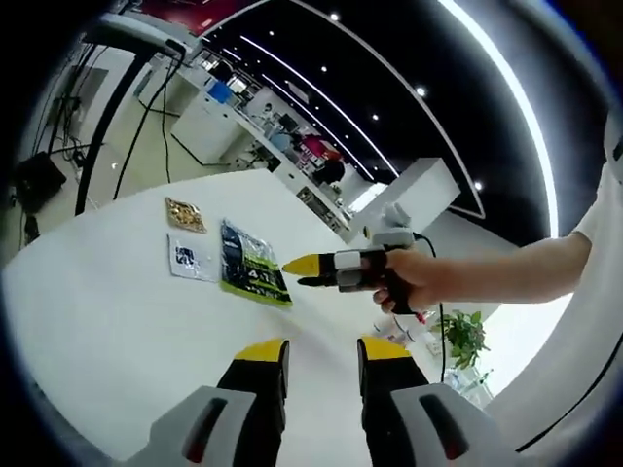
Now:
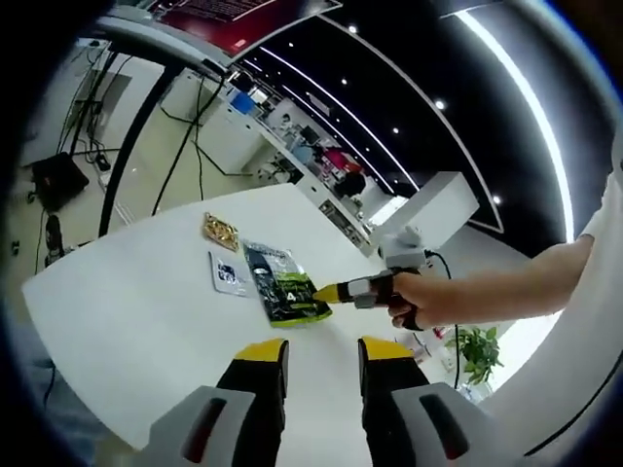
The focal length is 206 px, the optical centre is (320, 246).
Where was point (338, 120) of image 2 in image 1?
[317, 107]
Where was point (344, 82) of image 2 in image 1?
[323, 69]
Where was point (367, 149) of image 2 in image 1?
[346, 136]
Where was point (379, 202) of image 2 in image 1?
[358, 189]
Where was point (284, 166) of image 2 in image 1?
[262, 155]
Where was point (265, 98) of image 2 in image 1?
[244, 87]
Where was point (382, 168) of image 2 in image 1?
[361, 155]
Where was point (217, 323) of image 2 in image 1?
[175, 311]
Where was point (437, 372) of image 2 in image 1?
[423, 357]
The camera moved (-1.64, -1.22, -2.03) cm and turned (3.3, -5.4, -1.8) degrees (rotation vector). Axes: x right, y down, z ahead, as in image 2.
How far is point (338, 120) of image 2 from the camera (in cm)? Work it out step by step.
Match in image 1: (317, 107)
Lens distortion: too large to triangulate
Estimated depth ≈ 495.8 cm
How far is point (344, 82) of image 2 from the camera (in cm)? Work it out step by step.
Match in image 1: (323, 69)
Lens distortion: too large to triangulate
Estimated depth ≈ 331.3 cm
